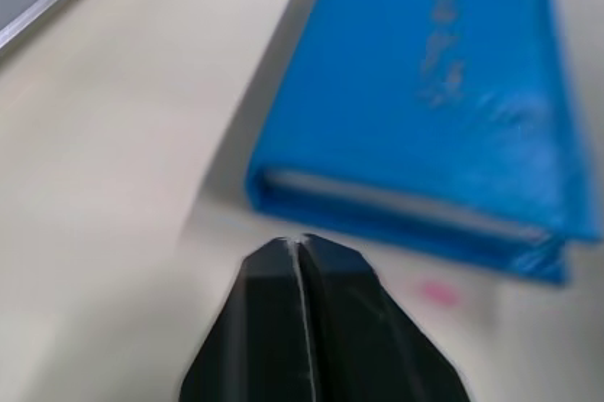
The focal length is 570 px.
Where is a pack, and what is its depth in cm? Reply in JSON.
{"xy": [438, 149], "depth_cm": 14.8}
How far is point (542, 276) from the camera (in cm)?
14.9
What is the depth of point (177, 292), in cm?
14.2
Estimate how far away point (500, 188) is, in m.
0.139
